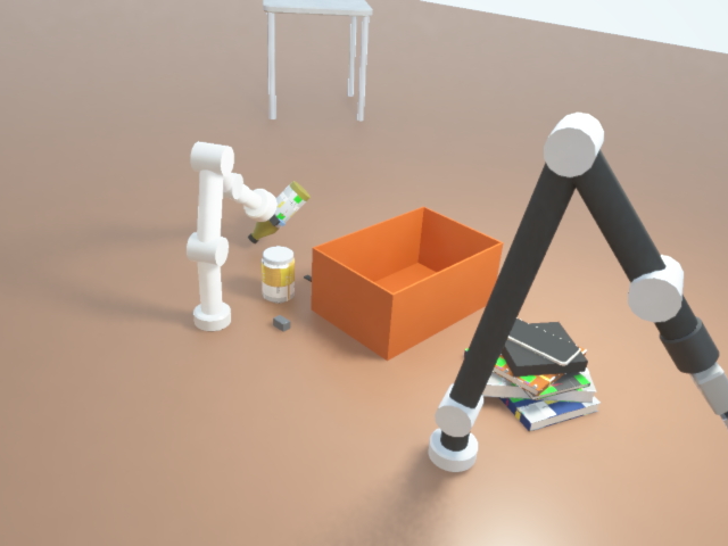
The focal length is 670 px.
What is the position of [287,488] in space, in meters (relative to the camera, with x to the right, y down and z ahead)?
(-0.130, 0.366, 1.141)

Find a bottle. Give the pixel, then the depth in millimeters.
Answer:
(281,211), 1801 millimeters

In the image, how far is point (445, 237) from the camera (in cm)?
173.8

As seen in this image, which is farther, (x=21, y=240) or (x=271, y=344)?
(x=21, y=240)

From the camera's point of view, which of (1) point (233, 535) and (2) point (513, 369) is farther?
(2) point (513, 369)

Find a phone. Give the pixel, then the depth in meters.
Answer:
(543,342), 1.353 meters

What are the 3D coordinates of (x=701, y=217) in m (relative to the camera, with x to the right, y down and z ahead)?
(1.132, -0.185, 2.225)

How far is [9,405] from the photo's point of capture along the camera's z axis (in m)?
1.283

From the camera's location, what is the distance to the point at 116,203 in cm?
207.4

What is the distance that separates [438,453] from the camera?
1184 millimetres

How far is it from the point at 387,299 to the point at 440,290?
0.529 feet

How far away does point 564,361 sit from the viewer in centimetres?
130.4

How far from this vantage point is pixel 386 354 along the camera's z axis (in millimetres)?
1455

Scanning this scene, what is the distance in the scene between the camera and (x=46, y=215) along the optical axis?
6.480 feet

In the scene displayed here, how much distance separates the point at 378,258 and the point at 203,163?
531mm

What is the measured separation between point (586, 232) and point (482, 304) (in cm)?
61.1

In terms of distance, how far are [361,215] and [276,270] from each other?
0.573 metres

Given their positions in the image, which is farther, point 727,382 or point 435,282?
point 435,282

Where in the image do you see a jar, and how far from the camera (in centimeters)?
(278,274), 159.0 centimeters

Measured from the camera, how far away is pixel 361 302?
1.462 meters
